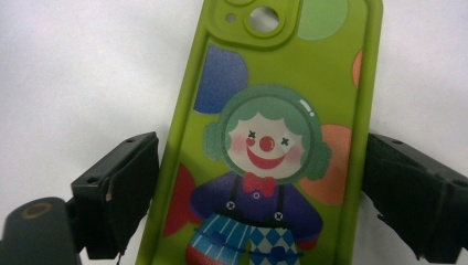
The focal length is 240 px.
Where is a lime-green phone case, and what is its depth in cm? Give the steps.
Pixel: (255, 201)
Edges: (172, 121), (364, 144)
Span in pixels = √((364 - 172)² + (144 - 121)²) = 193 px
Physical span ≈ 7.4 cm
Depth = focal length · physical span / span in pixels = 240 · 7.4 / 193 = 9.2 cm
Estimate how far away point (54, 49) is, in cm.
11.9
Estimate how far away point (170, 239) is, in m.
0.089
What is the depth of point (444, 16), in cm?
10.9
